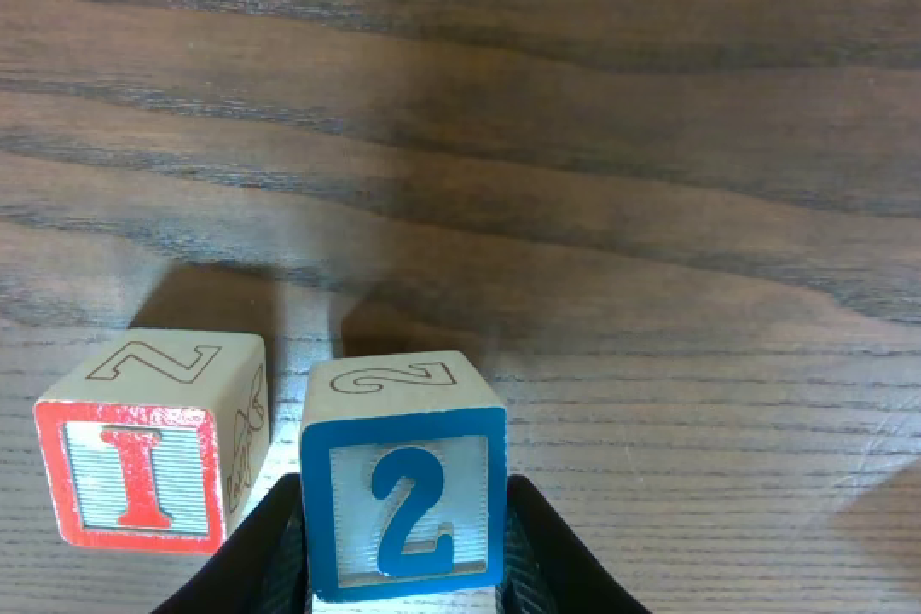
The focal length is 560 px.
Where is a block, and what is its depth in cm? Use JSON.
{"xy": [403, 444], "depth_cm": 8.0}
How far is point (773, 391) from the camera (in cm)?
11.5
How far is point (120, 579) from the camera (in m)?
0.140
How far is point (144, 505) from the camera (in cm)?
9.3
